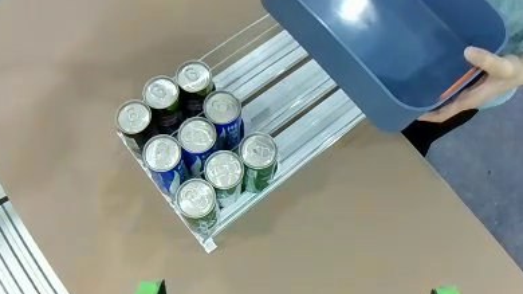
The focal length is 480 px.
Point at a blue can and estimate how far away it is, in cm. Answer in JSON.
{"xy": [161, 155], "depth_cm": 62.0}
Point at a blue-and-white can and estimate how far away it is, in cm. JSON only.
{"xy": [197, 136], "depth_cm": 63.2}
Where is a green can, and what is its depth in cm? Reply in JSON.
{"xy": [259, 152], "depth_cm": 63.5}
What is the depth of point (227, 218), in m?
0.737
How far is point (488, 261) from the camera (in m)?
0.757
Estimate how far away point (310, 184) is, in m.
0.771
